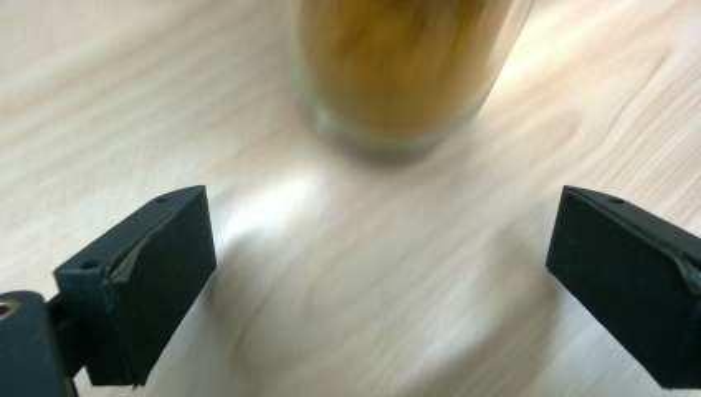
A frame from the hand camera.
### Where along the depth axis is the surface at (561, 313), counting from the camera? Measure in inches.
4.0 in

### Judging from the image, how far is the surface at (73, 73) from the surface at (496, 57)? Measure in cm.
16.5 cm

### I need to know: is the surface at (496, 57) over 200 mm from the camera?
no

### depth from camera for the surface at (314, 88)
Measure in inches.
5.3 in

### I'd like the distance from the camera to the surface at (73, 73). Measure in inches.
5.5 in

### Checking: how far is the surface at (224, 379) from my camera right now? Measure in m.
0.096 m

